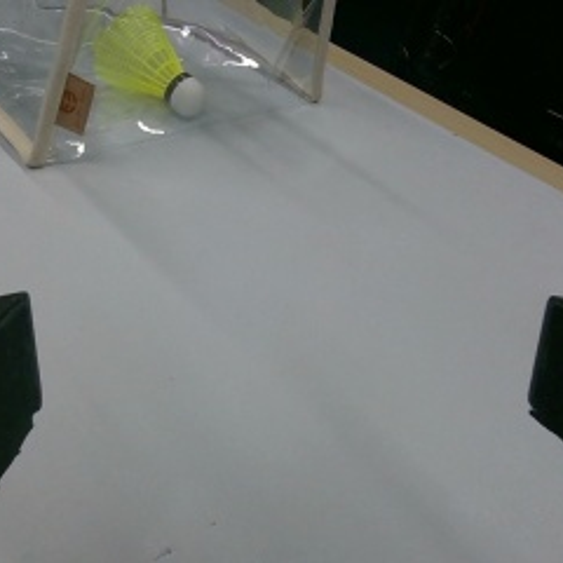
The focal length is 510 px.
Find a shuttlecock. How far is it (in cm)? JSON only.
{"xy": [137, 59], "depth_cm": 36.5}
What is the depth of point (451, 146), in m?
0.407
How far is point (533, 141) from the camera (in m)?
1.665
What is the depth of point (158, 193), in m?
0.308
